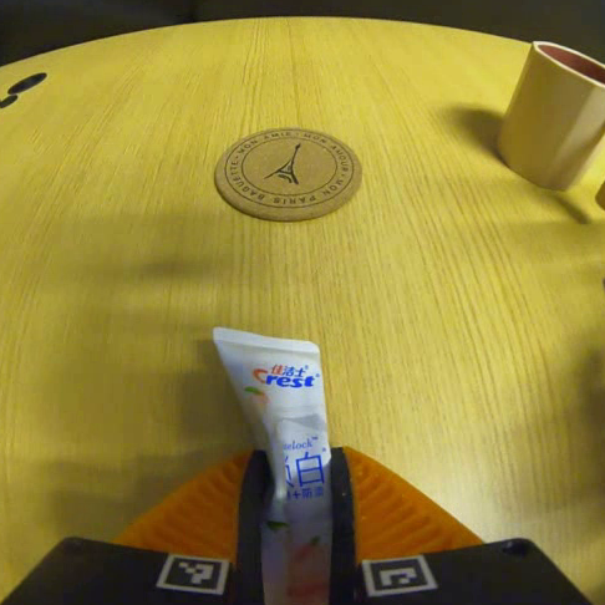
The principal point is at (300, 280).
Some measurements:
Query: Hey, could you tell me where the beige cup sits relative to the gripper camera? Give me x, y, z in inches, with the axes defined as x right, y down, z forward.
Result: (6.6, -4.9, 7.0)
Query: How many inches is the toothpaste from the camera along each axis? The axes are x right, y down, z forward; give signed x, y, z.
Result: (-0.4, 1.2, 5.2)
